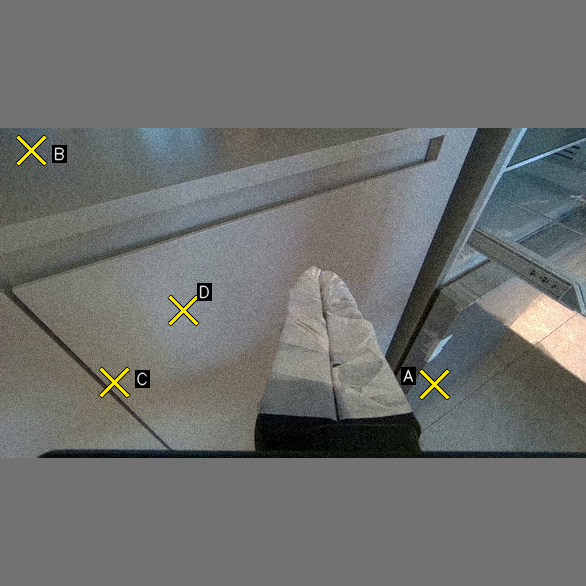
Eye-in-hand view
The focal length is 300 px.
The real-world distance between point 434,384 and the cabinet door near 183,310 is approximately 0.943 m.
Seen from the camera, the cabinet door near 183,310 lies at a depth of 0.334 m.
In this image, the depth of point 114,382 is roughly 0.348 m.
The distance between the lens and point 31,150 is 0.254 m.
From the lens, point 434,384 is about 1.009 m away.
